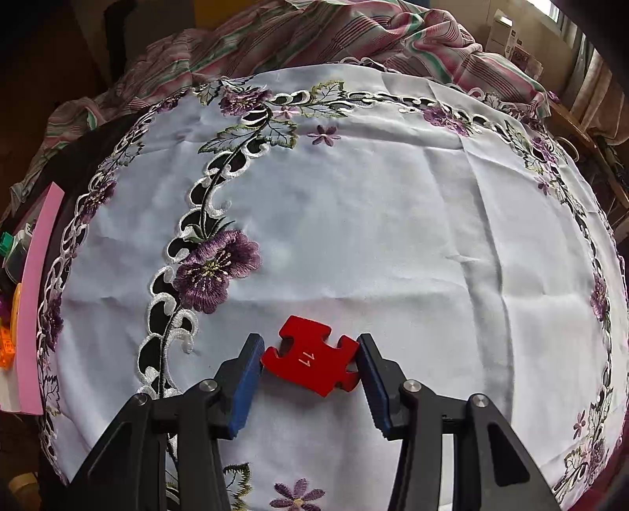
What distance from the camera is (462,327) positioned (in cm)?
12.4

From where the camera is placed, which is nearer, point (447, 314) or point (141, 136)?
point (447, 314)

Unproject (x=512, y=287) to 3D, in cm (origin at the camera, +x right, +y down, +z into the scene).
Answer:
(14.7, 1.0, 12.9)

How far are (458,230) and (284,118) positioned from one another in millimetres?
188

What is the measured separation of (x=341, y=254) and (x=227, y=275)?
0.071 m

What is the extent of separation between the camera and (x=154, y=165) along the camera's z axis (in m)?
0.188

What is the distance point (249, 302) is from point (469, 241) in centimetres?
15.6

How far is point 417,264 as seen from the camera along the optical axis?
5.56 inches

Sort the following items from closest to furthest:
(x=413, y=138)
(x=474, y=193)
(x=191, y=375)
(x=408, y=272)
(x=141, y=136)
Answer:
(x=191, y=375) < (x=408, y=272) < (x=474, y=193) < (x=413, y=138) < (x=141, y=136)

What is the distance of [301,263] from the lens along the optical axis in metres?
0.145

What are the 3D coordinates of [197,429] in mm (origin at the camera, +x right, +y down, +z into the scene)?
(-33, 46, 55)

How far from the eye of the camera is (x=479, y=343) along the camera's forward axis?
0.389ft

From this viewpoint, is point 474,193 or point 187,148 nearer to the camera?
point 474,193

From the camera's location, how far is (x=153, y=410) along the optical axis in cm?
6.2

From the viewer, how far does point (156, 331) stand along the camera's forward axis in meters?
0.129

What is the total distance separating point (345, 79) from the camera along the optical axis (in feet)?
0.744

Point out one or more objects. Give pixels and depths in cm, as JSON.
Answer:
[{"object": "cloth", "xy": [354, 219], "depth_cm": 15.5}]

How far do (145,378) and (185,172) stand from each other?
0.552ft
